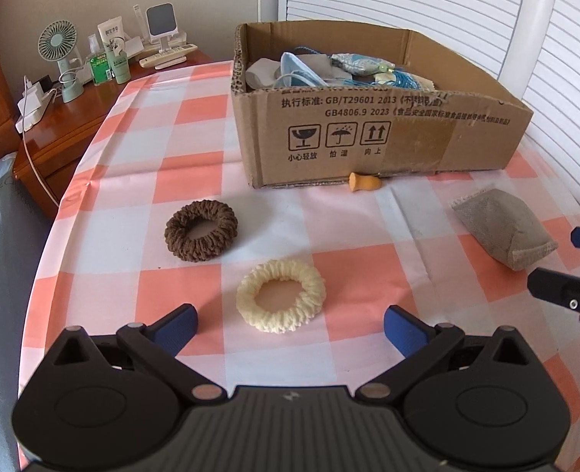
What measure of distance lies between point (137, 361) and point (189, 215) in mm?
119

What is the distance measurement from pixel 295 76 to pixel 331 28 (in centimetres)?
20.9

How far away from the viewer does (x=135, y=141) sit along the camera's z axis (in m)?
0.244

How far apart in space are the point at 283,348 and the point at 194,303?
5.7 centimetres

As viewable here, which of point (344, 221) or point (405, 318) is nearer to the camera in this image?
point (405, 318)

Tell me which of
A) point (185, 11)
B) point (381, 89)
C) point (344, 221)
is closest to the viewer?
point (381, 89)

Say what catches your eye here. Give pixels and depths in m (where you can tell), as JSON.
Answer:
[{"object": "wooden nightstand", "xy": [83, 108], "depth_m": 0.427}, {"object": "blue face mask", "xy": [297, 72], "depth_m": 0.197}, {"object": "cream knitted scrunchie", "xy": [281, 294], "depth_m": 0.157}, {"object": "fan", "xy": [60, 55]}, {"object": "cardboard box", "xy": [389, 136], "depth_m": 0.180}, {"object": "brown scrunchie", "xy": [200, 230], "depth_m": 0.178}]

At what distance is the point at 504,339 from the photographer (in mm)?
68

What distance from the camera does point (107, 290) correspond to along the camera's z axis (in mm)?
155

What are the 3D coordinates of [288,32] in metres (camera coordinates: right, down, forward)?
(-0.003, -0.268, 0.307)

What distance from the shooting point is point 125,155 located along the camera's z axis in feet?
0.759

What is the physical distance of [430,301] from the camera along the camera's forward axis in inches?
6.09

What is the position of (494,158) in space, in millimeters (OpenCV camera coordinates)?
(191, -73, 209)

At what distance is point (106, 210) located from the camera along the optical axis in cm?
19.2

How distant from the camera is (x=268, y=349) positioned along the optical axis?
14.1 centimetres

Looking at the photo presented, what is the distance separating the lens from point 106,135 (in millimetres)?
256

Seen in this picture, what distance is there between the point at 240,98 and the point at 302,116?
0.125 feet

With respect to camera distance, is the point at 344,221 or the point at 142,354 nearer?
the point at 142,354
